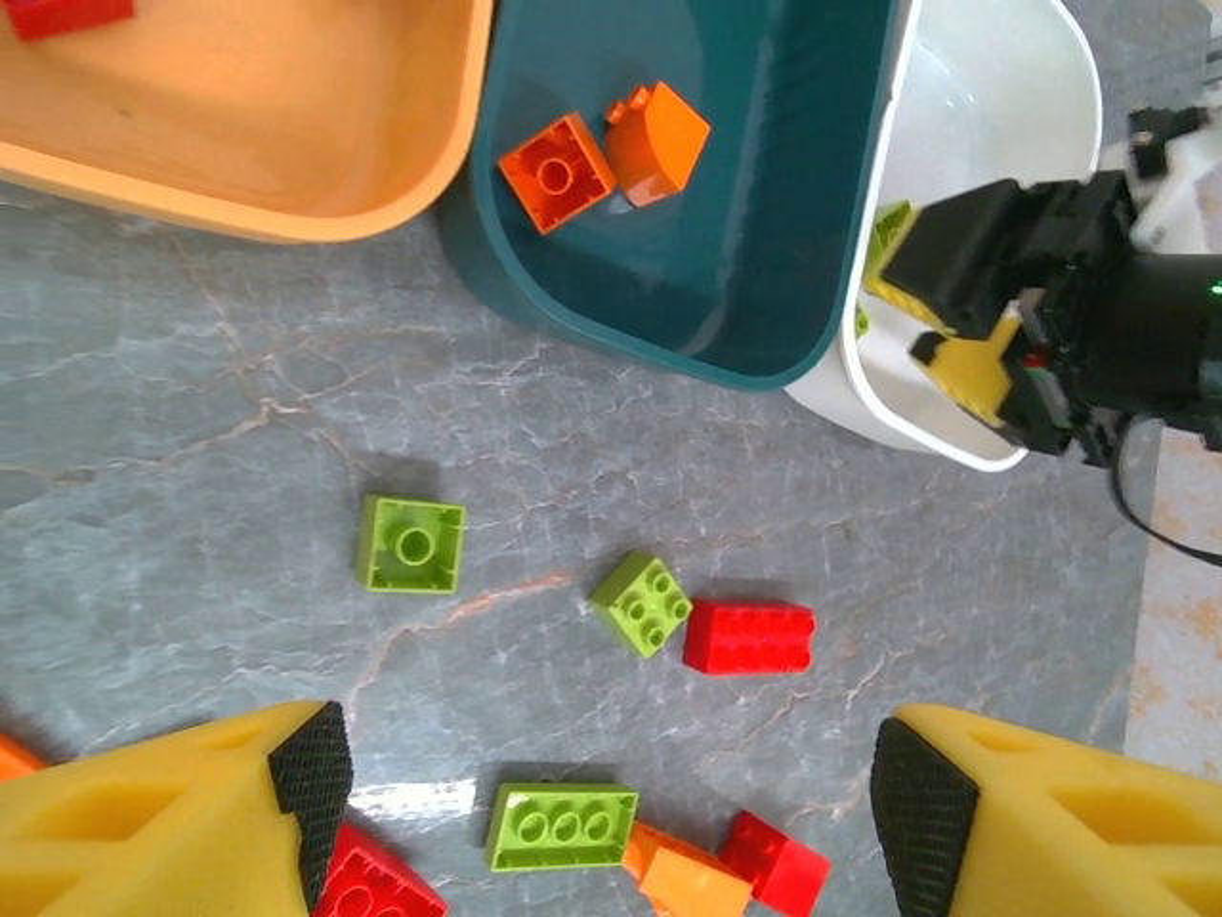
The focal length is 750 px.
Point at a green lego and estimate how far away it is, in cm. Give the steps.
Position in the image: (409, 553)
Edges: (359, 541), (460, 552)
Apparent size = √((460 - 359)² + (552 - 541)²) = 102 px
Actual size ≈ 3.5 cm
Depth = focal length · actual size / apparent size = 750 · 3.5 / 102 = 25.7 cm
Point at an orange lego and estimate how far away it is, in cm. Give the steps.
Position in the image: (558, 172)
Edges: (520, 198), (597, 148)
Apparent size = √((597 - 520)² + (198 - 148)²) = 92 px
Actual size ≈ 3.4 cm
Depth = focal length · actual size / apparent size = 750 · 3.4 / 92 = 27.7 cm
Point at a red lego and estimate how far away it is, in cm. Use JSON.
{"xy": [787, 874], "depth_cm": 35.1}
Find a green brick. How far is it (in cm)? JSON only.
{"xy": [548, 826], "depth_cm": 30.7}
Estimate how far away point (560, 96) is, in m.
0.30
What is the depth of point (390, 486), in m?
0.28
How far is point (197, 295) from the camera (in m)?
0.24
